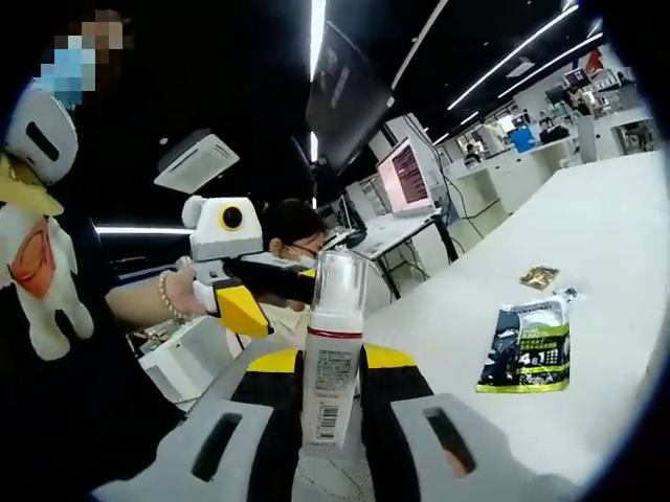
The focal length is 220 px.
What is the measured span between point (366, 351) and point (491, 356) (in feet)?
0.755

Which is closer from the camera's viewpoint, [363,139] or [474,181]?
[363,139]

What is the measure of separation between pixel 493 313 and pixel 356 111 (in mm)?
639

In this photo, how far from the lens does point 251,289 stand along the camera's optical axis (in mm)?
216

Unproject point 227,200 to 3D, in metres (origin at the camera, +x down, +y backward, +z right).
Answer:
(-0.054, -0.209, -0.109)

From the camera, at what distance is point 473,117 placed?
399.7cm

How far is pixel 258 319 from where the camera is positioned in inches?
4.92

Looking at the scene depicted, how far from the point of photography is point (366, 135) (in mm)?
622

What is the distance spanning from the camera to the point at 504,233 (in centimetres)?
49.0

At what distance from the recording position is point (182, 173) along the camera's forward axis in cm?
217.2

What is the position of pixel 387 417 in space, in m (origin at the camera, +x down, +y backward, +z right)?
(0.053, -0.054, 0.018)

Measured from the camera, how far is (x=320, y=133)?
0.935m

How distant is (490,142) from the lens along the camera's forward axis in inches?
128.21

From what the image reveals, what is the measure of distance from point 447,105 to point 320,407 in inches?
236.81

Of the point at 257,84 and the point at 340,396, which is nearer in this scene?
the point at 340,396

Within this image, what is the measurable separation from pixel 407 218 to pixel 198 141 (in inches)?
90.02

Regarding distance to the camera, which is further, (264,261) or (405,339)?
(405,339)

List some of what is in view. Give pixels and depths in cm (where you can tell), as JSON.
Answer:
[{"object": "small gold packet", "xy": [539, 276]}, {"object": "white pump bottle", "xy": [333, 371], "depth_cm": 9.9}, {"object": "plush toy", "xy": [37, 261]}, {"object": "green-and-black sachet", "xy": [530, 350]}]
